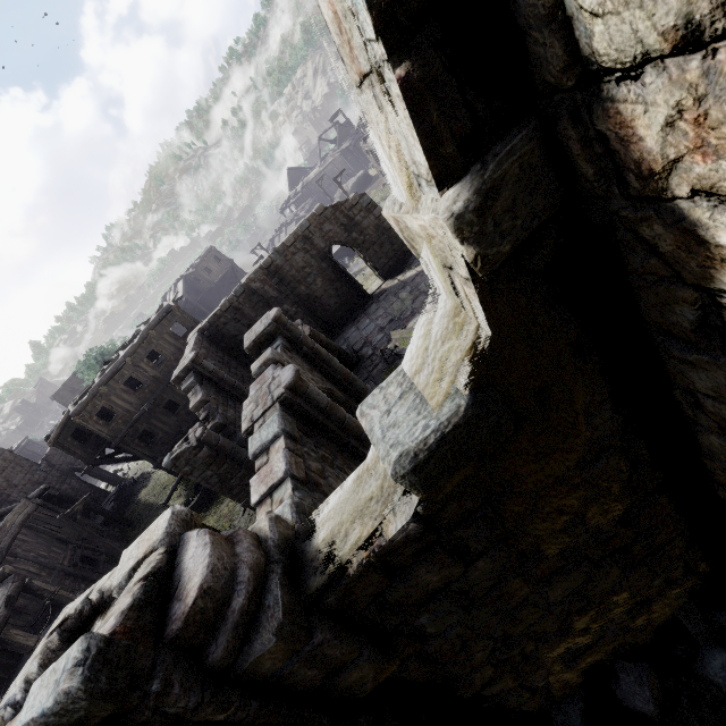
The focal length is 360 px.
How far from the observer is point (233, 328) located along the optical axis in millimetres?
21406

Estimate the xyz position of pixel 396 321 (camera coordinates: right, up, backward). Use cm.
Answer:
(172, 213, -1867)

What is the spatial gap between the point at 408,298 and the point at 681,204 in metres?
17.9

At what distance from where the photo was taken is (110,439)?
2273 centimetres

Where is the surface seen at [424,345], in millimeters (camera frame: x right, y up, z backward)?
(413, 118, -2428)

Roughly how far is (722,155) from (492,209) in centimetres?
72

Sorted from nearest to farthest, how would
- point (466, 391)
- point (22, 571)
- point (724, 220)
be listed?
point (724, 220)
point (466, 391)
point (22, 571)

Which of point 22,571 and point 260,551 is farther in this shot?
point 22,571

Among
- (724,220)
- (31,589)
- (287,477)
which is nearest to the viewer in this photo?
(724,220)

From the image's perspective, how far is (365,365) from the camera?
18.0 m

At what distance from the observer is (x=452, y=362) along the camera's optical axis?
2.12 m

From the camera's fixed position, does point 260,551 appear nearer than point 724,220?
No

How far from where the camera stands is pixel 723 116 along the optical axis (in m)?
1.01

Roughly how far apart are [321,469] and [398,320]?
1300 cm

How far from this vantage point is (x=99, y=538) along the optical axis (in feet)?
56.4

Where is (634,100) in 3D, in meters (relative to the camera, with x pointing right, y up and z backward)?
(0.87, 0.84, -1.16)

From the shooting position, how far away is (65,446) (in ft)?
76.8

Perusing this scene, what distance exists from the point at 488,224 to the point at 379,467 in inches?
72.3

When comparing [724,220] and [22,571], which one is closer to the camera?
[724,220]

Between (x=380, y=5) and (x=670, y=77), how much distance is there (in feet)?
3.13

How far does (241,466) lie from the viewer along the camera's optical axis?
13.5m

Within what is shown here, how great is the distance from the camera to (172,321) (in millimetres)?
24141

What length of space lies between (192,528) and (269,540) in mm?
678
